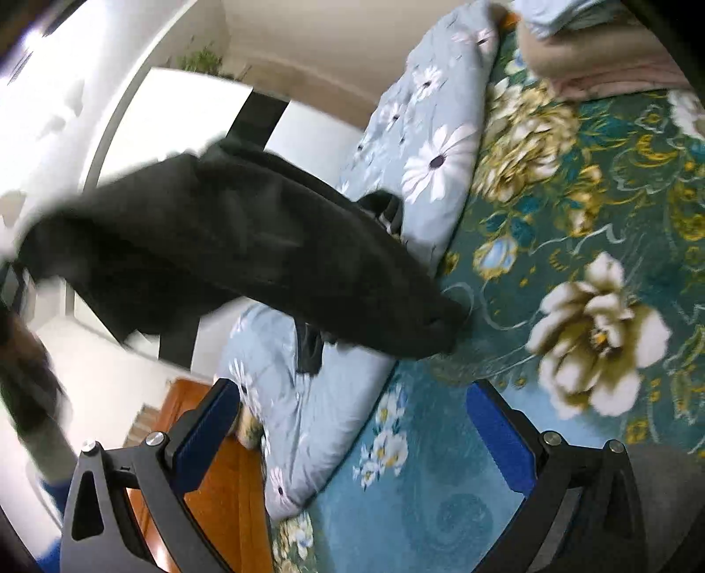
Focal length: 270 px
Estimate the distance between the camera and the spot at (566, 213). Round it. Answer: 24 cm.
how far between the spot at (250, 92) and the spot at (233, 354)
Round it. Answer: 164 cm.
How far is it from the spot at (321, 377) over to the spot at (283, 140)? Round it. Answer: 153 cm.
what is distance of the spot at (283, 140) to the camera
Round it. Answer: 149 cm.
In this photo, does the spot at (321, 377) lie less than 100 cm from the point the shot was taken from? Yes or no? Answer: Yes.
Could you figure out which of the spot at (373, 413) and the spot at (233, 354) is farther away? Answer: The spot at (233, 354).
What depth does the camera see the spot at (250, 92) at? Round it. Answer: 130 cm.
